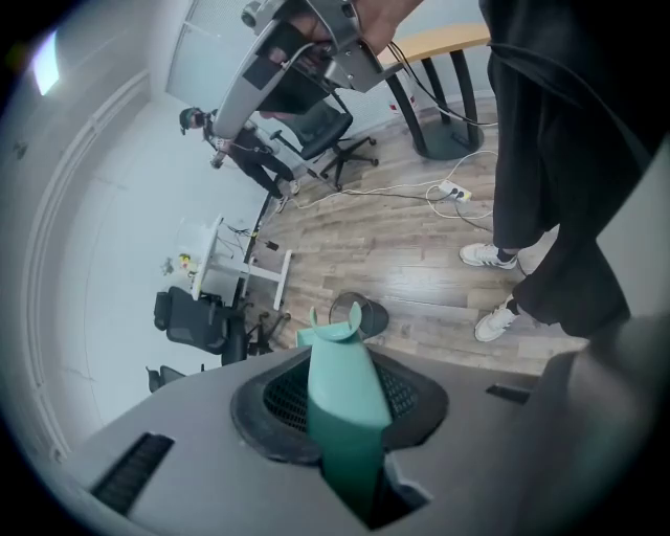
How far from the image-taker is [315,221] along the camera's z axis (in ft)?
4.916

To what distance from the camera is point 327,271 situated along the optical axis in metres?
1.211

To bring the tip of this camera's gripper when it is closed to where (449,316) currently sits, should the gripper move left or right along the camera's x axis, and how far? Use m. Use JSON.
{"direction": "right", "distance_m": 0.547}

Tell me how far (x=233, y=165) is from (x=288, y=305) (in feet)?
7.498

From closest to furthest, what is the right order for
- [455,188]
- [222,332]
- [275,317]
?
[455,188] → [222,332] → [275,317]

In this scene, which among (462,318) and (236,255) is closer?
(462,318)

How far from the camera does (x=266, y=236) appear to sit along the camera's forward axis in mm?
2127

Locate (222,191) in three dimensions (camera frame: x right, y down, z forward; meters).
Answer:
(-1.640, -1.120, 1.865)

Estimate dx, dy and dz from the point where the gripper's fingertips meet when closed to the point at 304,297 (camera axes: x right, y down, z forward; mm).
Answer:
(-272, 195, 1178)

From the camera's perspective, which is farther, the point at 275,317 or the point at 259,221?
the point at 259,221

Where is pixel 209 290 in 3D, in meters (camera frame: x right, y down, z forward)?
(-1.755, 0.312, 1.852)

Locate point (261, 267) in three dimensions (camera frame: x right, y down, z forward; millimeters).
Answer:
(-973, -9, 1946)

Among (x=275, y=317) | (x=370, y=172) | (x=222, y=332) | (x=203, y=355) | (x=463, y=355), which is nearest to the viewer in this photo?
(x=463, y=355)

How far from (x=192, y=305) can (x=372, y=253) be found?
1.522 meters

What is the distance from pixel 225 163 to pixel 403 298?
2837 mm

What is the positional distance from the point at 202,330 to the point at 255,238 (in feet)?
5.062

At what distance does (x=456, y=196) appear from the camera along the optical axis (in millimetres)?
735

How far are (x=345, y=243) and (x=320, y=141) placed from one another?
832mm

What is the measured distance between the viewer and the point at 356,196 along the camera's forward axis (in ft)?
4.158

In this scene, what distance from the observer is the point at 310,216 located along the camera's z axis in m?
1.590

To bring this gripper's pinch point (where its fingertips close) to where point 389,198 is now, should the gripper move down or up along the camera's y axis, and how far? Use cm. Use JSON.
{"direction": "up", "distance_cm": 56.0}

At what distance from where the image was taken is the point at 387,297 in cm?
87.5

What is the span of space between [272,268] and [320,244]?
0.745 m

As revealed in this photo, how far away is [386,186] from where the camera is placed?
3.627 feet

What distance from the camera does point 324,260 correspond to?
1271 mm

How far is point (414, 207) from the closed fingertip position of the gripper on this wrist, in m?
1.052
